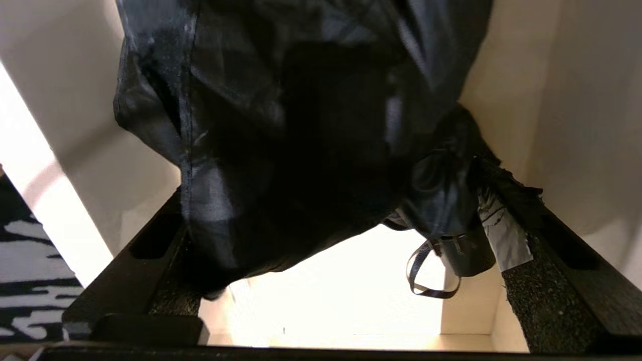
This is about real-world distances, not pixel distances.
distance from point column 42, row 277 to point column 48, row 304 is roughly nine centimetres
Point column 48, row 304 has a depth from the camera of seventy-seven centimetres.
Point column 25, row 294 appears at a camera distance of seventy-six centimetres.
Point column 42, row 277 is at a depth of seventy-three centimetres.
